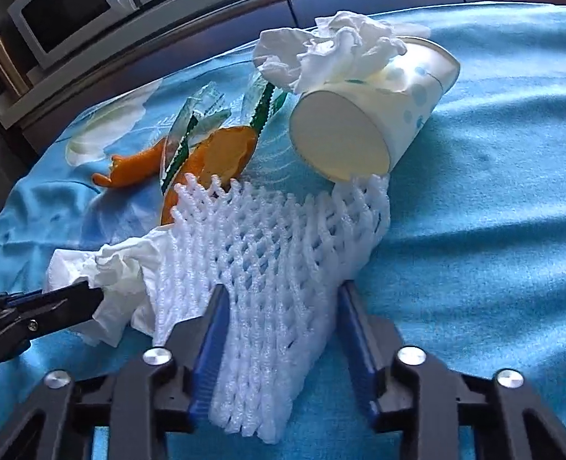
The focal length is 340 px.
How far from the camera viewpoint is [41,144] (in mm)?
690

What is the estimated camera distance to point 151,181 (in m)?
0.237

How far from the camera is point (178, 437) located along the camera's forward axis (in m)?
0.111

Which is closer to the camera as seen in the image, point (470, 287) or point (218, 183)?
point (470, 287)

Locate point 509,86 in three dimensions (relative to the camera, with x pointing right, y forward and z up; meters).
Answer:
(0.148, 0.171, 0.091)

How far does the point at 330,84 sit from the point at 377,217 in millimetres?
58

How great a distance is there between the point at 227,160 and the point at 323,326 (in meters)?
0.108

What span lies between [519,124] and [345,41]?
11.7cm

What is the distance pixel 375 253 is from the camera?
0.452 feet

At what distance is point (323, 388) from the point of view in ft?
0.358

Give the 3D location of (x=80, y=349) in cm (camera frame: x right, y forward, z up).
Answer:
(-11.2, 15.6, -6.8)

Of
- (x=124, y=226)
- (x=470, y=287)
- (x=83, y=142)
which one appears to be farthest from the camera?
(x=83, y=142)

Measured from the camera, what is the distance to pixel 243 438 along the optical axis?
105 mm

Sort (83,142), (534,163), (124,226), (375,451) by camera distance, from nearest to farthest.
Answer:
(375,451), (534,163), (124,226), (83,142)

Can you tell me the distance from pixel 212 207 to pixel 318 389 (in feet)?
0.311

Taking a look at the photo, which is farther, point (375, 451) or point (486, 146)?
point (486, 146)

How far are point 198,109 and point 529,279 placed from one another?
0.604ft

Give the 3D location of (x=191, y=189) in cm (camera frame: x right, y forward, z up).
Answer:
(-4.7, 16.9, 2.1)

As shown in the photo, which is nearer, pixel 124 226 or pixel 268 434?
pixel 268 434

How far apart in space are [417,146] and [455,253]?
2.74 inches

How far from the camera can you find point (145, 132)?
305 mm

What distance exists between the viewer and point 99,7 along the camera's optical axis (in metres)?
0.608

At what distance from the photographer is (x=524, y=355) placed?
0.286 ft
